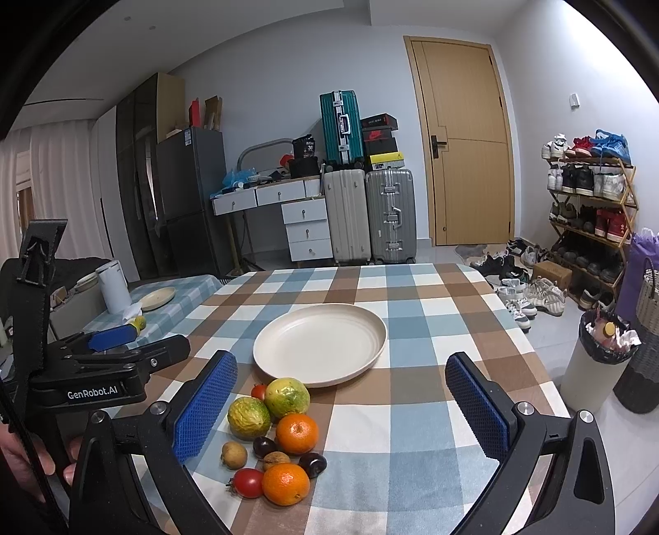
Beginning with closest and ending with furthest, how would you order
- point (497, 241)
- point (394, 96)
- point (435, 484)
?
point (435, 484)
point (394, 96)
point (497, 241)

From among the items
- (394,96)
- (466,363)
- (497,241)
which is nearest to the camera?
(466,363)

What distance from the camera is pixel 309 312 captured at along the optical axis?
0.445 metres

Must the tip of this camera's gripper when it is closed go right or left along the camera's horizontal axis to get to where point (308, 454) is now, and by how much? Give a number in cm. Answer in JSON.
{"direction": "left", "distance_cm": 3.2}

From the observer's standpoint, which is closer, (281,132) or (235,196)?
(235,196)

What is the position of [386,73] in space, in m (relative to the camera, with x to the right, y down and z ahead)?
(0.411, -1.912, 1.668)

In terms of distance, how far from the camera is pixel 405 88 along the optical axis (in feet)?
5.627

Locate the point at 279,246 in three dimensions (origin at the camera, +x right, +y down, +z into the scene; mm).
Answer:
(-592, -367, 2367)

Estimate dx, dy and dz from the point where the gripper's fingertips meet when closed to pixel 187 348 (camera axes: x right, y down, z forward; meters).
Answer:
(-0.116, 0.011, 0.030)

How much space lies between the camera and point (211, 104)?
1832 millimetres

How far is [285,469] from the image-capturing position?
16.2 centimetres

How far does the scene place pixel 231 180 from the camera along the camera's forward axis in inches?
75.30

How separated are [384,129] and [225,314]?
1.800m

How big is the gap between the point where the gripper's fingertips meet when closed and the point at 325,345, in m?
0.255

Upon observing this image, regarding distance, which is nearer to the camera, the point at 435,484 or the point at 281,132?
the point at 435,484

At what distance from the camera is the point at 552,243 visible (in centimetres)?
155.2

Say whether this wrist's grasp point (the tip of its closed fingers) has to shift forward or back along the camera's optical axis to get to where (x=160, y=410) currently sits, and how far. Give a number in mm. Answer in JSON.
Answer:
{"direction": "back", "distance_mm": 67}

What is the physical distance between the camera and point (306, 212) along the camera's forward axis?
72.17 inches

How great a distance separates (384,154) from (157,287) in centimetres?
173.9

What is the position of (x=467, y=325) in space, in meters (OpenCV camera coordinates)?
(0.207, 0.067, 0.378)

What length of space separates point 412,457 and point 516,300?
3.798 feet

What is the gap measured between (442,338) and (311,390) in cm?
20.8

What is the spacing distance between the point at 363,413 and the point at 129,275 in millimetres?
3415

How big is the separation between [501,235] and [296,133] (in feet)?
7.303

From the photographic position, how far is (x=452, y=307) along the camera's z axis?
0.437 meters

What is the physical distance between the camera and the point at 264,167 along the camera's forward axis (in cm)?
213.3
